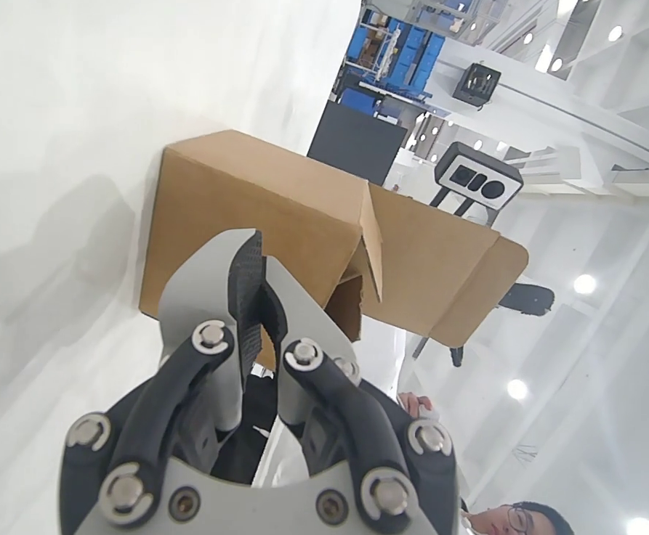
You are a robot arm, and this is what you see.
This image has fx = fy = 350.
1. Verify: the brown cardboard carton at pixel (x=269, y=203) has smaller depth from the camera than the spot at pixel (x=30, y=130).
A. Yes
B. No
B. No
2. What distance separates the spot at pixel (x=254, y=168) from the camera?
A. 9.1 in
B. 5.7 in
B. 5.7 in
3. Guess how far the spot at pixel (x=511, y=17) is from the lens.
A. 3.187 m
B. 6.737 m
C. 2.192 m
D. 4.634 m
B. 6.737 m
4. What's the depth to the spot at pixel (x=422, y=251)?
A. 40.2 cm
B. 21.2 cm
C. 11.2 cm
B. 21.2 cm
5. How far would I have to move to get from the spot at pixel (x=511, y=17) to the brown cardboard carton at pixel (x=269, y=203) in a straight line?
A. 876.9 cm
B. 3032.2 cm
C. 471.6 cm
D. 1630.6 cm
A. 876.9 cm
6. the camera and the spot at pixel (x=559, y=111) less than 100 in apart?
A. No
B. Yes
A. No
